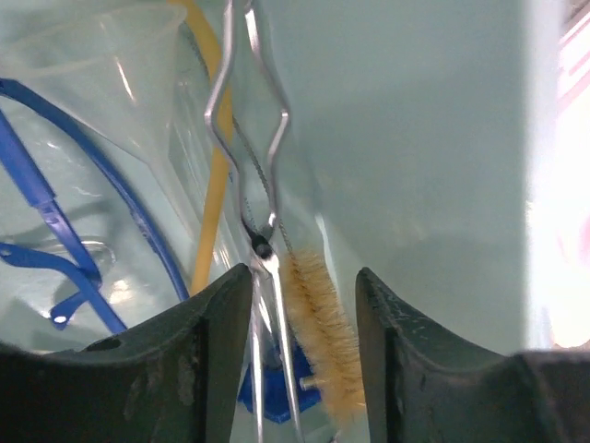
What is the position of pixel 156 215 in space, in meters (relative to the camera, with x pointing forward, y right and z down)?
(0.191, -0.065, -0.003)

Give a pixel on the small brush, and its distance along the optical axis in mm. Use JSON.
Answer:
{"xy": [321, 323], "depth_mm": 164}

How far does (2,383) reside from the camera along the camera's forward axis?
38 millimetres

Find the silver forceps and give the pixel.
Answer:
(263, 247)

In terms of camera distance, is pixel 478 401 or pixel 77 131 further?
pixel 77 131

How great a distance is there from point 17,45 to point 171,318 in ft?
0.43

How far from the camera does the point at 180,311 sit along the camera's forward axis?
0.326ft

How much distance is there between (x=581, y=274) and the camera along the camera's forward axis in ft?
1.11

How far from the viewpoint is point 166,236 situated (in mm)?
196

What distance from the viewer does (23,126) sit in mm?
163

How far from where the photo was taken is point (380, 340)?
0.296ft

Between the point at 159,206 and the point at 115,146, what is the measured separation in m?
0.03

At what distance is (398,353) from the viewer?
73 millimetres

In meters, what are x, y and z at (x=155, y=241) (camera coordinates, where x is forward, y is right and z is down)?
(0.191, -0.065, 0.009)

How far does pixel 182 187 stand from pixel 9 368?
0.518ft

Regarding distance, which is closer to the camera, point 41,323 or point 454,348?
point 454,348

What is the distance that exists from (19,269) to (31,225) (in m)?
0.02

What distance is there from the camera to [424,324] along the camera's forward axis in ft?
0.29

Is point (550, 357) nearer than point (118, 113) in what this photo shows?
Yes
